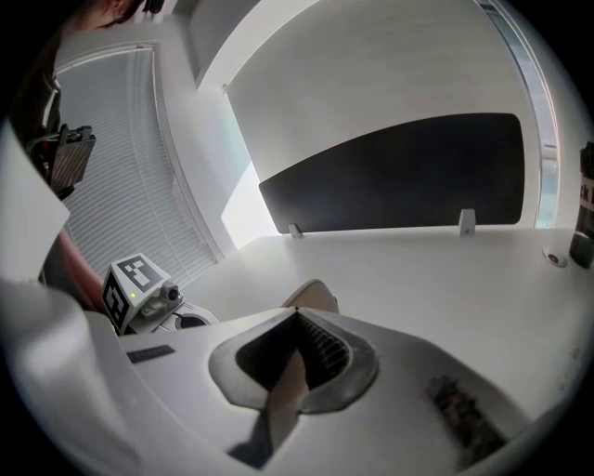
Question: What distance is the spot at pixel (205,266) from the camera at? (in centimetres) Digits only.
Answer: 61.1

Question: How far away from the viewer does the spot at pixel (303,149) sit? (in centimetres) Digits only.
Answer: 53.1

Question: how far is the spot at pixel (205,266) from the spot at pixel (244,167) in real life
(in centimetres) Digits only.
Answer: 58.6

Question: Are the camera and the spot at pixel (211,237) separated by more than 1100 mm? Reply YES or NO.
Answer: NO

